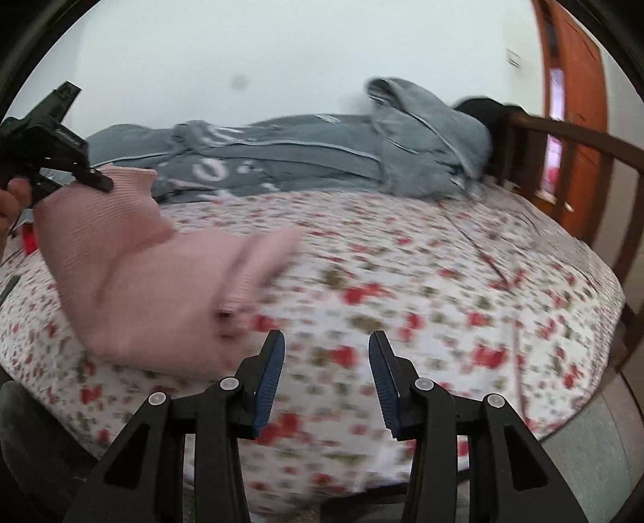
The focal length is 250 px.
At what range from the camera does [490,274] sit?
0.887 ft

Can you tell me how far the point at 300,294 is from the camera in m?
0.246

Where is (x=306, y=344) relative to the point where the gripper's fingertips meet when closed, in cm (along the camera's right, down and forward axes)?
(-1.8, 2.3, 7.6)

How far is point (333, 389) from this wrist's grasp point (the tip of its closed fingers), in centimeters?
7.7

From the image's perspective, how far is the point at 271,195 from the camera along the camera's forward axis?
0.584 metres

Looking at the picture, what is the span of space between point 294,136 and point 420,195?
0.361 m

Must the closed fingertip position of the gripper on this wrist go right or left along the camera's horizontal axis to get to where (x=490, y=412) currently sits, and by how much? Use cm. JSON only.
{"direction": "right", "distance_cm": 5.0}

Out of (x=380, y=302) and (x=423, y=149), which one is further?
(x=423, y=149)

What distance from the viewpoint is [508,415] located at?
53 mm

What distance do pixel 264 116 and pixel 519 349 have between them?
99.7 centimetres

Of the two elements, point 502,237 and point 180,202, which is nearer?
point 502,237

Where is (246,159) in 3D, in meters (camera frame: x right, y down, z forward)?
(-0.208, -0.297, 0.571)

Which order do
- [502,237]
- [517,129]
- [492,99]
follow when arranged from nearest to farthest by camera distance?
[502,237] < [517,129] < [492,99]

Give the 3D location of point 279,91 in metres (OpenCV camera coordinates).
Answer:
(-0.176, -0.688, 0.734)

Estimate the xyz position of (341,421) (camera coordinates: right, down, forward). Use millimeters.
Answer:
(11, 113, 167)

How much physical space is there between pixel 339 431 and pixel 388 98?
2.528 feet

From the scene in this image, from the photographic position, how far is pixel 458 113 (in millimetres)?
508

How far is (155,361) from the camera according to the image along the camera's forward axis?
0.524 feet

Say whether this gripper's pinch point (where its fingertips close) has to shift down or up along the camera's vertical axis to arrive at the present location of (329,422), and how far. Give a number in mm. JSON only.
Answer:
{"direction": "down", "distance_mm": 77}

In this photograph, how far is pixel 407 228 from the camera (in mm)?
408

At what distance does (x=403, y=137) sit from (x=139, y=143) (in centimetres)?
79.3

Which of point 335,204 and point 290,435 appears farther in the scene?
point 335,204

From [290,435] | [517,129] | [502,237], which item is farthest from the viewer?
[517,129]

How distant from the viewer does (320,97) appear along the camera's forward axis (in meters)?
0.762

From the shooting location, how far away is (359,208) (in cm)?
51.2

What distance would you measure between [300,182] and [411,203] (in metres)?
0.281

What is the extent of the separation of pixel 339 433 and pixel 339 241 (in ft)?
0.816
